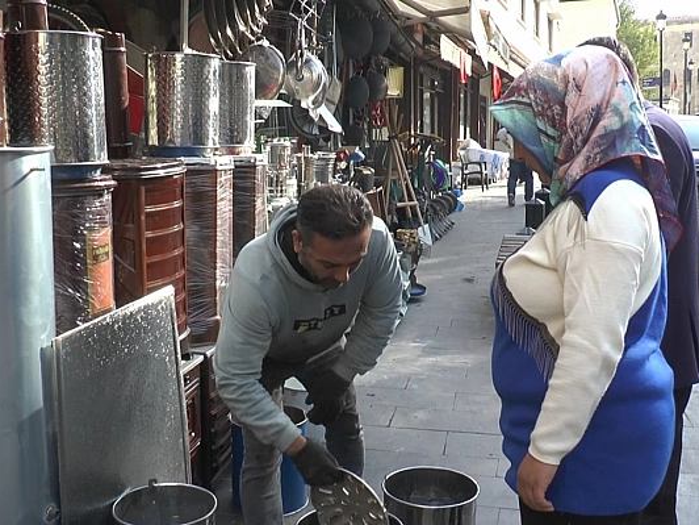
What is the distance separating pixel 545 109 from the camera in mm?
2000

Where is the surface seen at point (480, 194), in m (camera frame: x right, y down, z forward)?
(2.93, -1.53, 18.71)

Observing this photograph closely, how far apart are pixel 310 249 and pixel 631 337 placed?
0.90m

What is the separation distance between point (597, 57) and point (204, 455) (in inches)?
101

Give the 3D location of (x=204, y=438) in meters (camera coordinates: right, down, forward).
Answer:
(-0.65, 0.79, 3.76)

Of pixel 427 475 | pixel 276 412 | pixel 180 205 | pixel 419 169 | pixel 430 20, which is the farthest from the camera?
pixel 419 169

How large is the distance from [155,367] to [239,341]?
804mm

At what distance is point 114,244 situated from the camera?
3286 millimetres

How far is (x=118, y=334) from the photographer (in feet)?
9.46

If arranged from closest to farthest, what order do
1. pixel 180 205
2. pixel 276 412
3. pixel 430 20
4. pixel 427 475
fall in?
pixel 276 412 → pixel 427 475 → pixel 180 205 → pixel 430 20

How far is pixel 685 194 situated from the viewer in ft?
8.41

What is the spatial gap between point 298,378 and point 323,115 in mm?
4971

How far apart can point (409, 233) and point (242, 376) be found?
5463mm

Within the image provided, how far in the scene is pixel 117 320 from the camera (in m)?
2.87

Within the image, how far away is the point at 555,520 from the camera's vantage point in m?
2.06

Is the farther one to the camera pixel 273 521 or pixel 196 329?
pixel 196 329

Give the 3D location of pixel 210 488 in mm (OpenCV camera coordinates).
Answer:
(-626, 1021, 3780)

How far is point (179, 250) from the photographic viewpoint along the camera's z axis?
3.53m

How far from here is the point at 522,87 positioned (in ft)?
6.72

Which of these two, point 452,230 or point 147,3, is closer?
point 147,3

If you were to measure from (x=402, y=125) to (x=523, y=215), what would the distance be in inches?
101

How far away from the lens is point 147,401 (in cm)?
306
